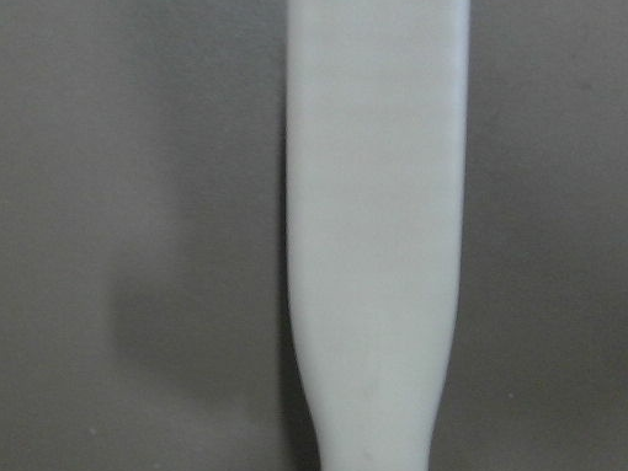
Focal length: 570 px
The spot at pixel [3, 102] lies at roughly 183 mm from the camera.
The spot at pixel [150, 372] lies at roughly 189 mm from the camera.
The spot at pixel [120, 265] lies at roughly 187 mm from the camera.
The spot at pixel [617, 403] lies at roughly 197 mm from the camera.
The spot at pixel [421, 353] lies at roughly 125 mm from the camera.
